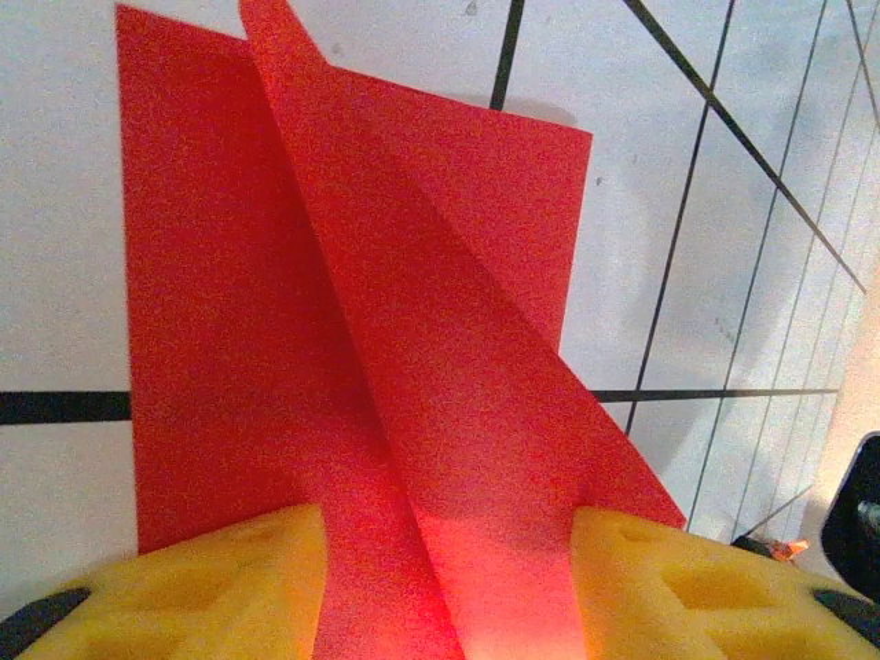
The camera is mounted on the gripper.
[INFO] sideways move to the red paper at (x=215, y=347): left by 3 centimeters
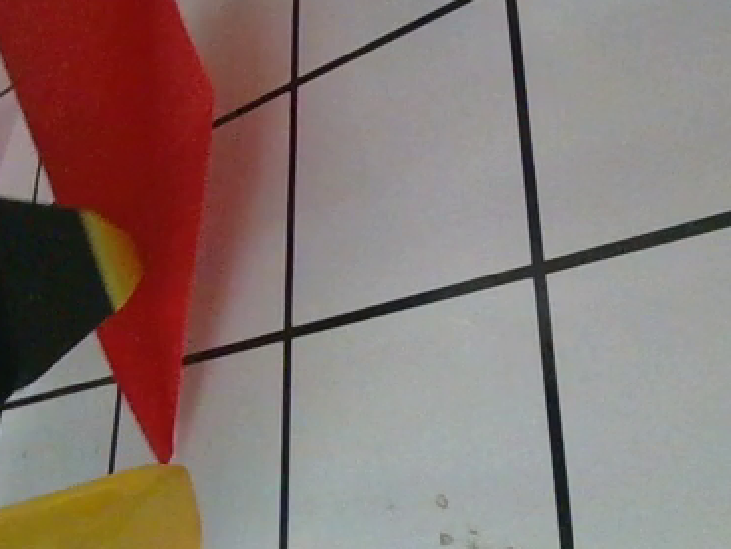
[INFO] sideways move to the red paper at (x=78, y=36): left by 13 centimeters
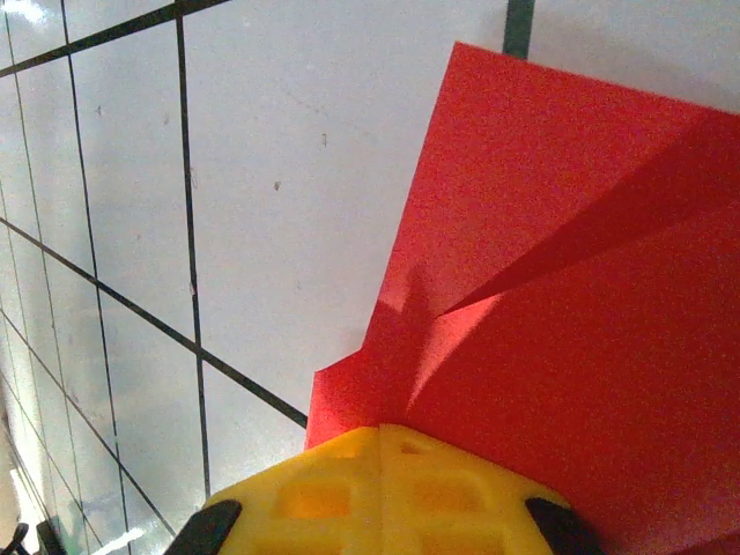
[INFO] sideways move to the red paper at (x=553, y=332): right by 2 centimeters
